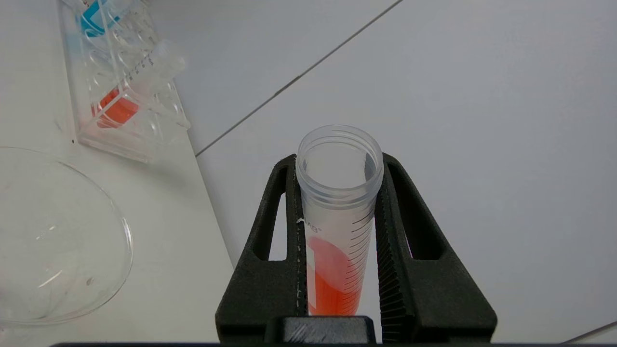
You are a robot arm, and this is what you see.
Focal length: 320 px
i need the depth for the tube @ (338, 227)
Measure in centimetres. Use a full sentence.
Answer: The tube @ (338, 227) appears at a camera distance of 11.3 cm.
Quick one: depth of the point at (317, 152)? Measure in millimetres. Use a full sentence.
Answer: In camera coordinates, the point at (317, 152) has a depth of 123 mm.
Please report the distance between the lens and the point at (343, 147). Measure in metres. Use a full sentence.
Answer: The point at (343, 147) appears at a camera distance of 0.123 m.
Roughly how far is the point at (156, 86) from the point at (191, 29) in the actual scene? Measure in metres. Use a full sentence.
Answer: Measured in 3D, the distance from the point at (156, 86) to the point at (191, 29) is 0.311 m.
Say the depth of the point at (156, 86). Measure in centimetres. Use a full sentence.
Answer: The point at (156, 86) sits 30.8 cm from the camera.
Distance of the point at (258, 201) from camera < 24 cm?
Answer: No.
